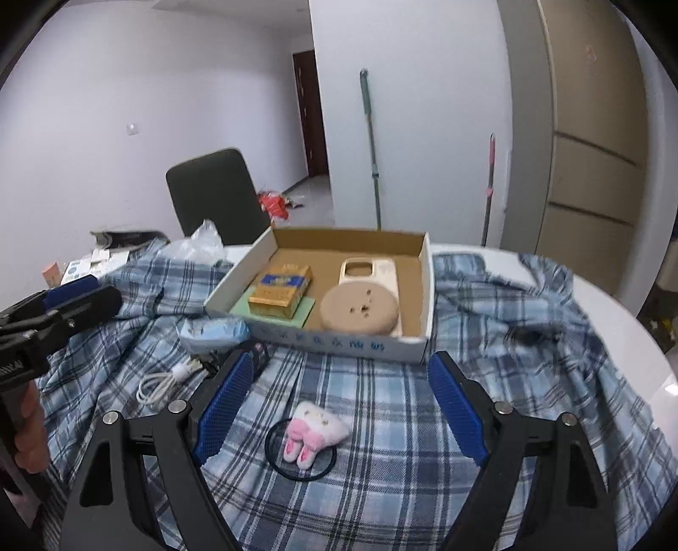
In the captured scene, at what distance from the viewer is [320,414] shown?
17.5 centimetres

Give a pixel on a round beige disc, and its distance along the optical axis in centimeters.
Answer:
(360, 312), 25.3 centimeters

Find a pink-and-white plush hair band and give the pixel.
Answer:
(316, 432)

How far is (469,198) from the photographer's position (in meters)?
1.159

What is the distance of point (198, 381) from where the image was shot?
23.0 cm

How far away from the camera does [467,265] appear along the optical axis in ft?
1.144

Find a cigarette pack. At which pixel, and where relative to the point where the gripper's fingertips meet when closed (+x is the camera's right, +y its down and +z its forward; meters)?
(282, 290), offset (-0.064, -0.028, 0.163)

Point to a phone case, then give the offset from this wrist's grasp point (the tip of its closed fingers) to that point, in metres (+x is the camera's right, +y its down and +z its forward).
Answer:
(369, 271), offset (0.041, -0.051, 0.213)

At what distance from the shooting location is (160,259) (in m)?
0.331

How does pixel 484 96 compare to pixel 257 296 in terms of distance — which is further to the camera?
pixel 484 96

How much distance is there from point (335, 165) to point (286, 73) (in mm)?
2941

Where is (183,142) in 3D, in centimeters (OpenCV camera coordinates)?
(-123.6, -112.8, 159.0)

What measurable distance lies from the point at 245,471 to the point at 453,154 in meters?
1.341

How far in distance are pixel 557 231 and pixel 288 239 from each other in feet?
2.995

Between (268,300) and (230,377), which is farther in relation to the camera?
(268,300)

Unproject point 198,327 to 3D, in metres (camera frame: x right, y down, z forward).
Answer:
(-0.141, 0.045, 0.236)

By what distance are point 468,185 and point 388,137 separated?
462 millimetres

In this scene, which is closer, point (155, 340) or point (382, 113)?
point (155, 340)

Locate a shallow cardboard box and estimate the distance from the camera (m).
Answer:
[339, 339], 0.229 m

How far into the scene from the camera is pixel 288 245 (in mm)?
406

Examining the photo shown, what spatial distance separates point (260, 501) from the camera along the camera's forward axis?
5.28 inches

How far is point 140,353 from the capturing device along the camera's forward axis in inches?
10.27
